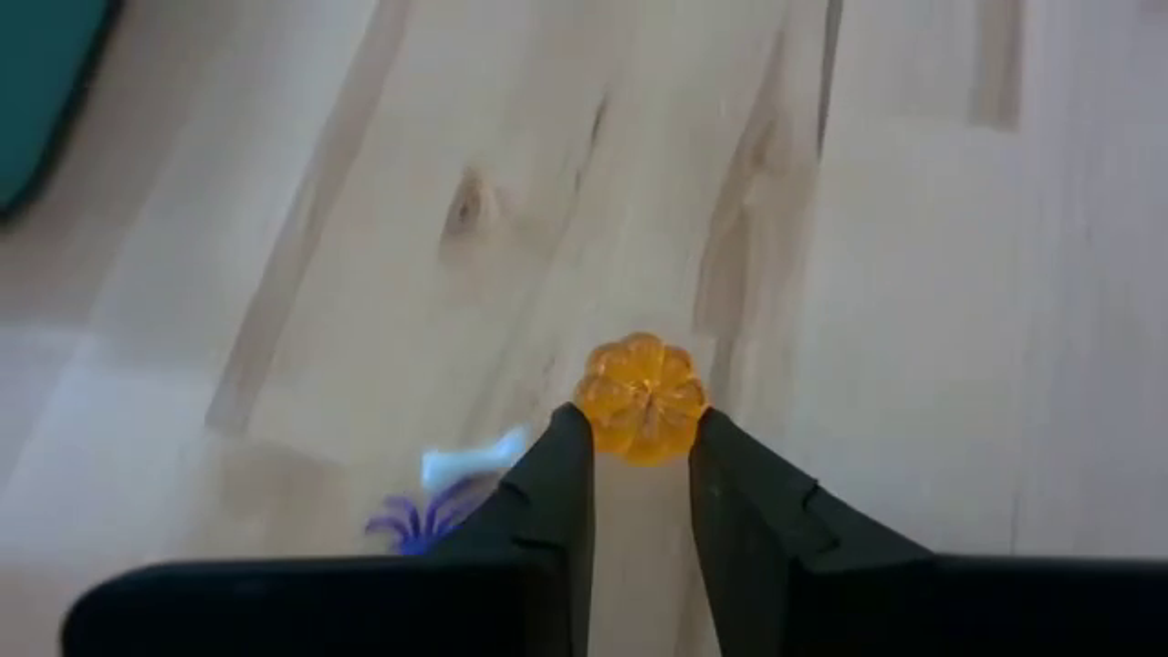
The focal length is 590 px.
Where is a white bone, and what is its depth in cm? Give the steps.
Pixel: (448, 466)
Edges: (422, 475), (526, 441)
Span in the image = √((526 − 422)² + (475 − 441)²) = 109 px
True span ≈ 2.4 cm
Depth = focal length × true span ÷ span in the image = 590 × 2.4 ÷ 109 = 13.0 cm
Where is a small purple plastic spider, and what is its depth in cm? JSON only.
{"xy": [407, 539], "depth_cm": 12.7}
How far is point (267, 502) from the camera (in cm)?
13.3
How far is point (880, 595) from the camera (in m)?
0.049
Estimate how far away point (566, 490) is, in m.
0.074
